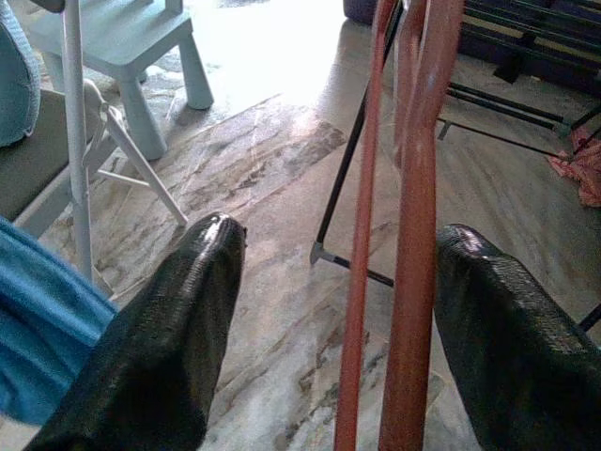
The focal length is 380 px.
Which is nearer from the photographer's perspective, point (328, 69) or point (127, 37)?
point (127, 37)

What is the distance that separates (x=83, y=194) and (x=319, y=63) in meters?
0.963

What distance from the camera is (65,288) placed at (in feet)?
1.012

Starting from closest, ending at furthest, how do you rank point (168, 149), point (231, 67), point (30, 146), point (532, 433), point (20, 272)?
point (532, 433)
point (20, 272)
point (30, 146)
point (168, 149)
point (231, 67)

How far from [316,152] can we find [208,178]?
298 millimetres

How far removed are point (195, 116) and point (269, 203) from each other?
1.197 ft

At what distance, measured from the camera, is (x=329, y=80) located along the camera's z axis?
47.96 inches

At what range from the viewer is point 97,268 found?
2.692 ft

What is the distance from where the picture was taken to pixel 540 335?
61 millimetres

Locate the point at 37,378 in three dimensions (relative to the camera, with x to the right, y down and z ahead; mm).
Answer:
(-192, 112, 278)

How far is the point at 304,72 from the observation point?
122.9 cm

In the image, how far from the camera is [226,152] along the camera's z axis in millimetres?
1026

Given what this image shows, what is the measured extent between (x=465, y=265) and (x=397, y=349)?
2.3cm

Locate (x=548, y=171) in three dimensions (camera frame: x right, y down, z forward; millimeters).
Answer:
(688, -146, 1066)

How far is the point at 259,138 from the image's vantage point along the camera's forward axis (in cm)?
106.2

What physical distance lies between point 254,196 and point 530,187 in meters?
0.738

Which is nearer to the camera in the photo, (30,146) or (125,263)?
(30,146)

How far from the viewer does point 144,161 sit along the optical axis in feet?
2.093

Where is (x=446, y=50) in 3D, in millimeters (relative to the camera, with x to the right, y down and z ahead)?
(31, -37, 82)

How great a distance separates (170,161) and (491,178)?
85.9 centimetres

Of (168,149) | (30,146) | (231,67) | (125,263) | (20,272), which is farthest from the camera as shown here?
(231,67)

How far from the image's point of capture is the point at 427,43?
0.084 metres

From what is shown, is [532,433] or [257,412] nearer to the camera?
[532,433]
